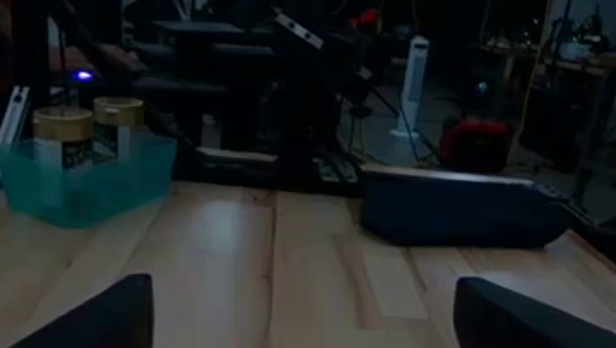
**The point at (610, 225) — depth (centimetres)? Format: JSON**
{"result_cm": 69.9}

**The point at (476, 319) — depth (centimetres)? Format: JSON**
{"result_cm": 10.0}

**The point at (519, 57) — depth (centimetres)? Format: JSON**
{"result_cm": 529.6}

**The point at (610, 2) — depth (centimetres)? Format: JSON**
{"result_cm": 523.2}

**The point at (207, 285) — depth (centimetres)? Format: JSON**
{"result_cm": 48.6}

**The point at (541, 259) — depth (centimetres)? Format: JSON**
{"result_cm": 64.3}

